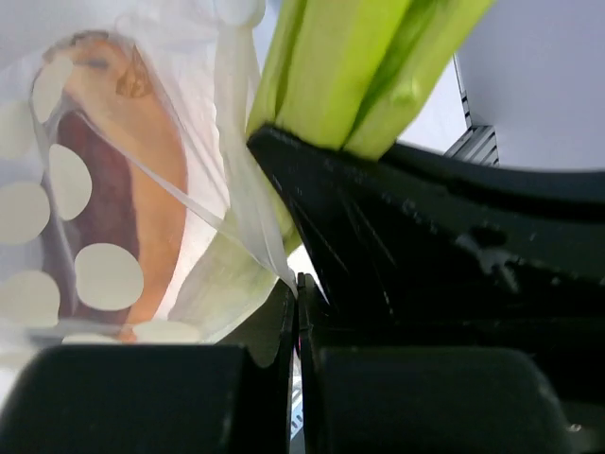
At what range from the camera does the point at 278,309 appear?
0.099 metres

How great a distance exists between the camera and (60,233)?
26.1 centimetres

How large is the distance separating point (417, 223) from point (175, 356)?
0.083 meters

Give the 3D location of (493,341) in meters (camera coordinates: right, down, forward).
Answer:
(0.051, 0.030, 0.098)

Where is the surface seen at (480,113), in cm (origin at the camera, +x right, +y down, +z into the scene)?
(33.9, -22.4, 70.2)

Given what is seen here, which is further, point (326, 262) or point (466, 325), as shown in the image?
point (326, 262)

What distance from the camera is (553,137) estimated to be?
2.109ft

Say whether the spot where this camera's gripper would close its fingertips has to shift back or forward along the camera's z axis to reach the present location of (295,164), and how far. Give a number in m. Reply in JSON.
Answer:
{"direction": "back", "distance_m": 0.026}

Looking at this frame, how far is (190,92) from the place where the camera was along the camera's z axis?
0.291 m

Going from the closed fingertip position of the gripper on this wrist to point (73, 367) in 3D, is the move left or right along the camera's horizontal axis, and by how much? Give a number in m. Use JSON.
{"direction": "left", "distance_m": 0.018}

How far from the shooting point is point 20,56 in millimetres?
250

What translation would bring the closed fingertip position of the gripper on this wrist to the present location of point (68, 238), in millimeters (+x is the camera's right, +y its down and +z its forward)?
(-167, -13, 113)

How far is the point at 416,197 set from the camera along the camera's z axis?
0.348ft

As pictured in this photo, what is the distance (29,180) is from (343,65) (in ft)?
0.826

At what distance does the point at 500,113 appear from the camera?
678mm

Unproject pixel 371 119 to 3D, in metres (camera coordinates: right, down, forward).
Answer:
(0.021, -0.033, 0.111)

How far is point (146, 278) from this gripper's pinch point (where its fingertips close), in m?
0.178

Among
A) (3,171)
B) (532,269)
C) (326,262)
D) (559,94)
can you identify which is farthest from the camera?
(559,94)

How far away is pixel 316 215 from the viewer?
0.419ft

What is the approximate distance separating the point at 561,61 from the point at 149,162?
62.1cm

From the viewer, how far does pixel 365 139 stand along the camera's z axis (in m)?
0.117

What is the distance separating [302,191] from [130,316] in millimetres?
219

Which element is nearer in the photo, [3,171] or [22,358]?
[3,171]

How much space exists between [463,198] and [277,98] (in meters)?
0.071

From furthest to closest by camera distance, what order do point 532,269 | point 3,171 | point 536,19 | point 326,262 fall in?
point 536,19 → point 3,171 → point 326,262 → point 532,269
